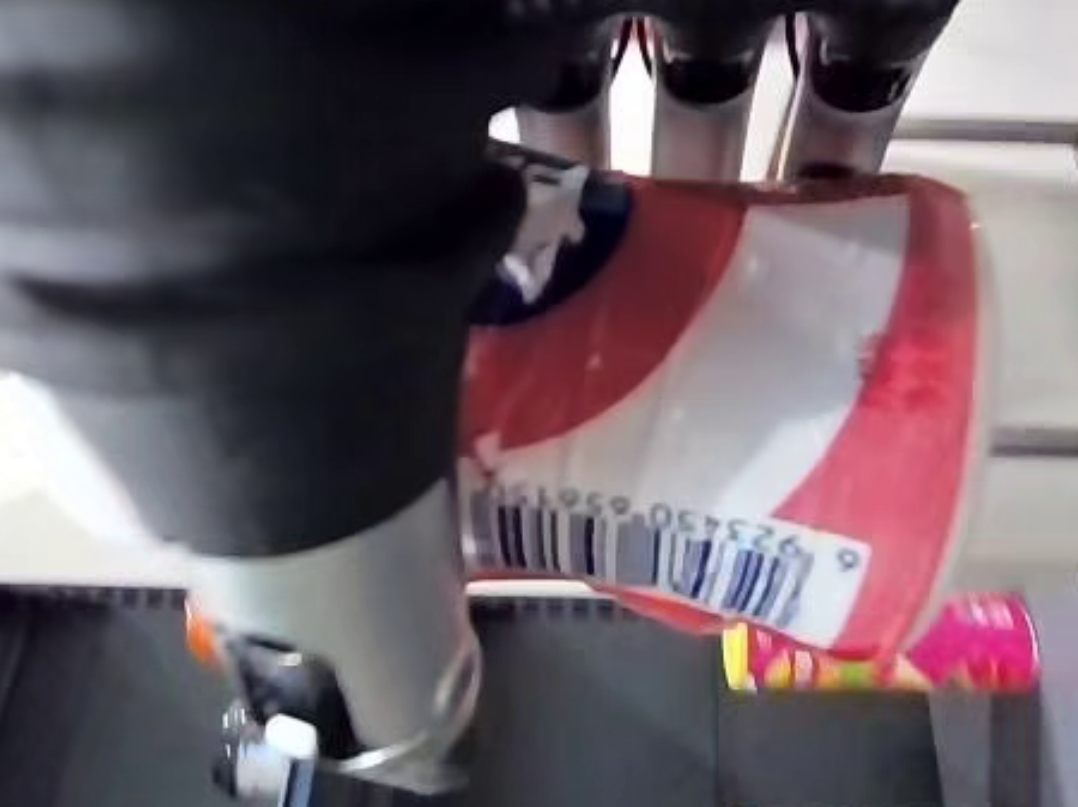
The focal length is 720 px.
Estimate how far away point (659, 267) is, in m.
0.091
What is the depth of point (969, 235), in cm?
8.7
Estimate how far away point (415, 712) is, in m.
0.080
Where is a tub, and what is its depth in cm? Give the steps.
Position in the image: (777, 415)
Edges: (722, 185), (722, 616)
Apparent size = 616 - 185 = 431 px
Actual size ≈ 5.6 cm
Distance from the camera = focal length * actual size / apparent size = 720 * 5.6 / 431 = 9.4 cm
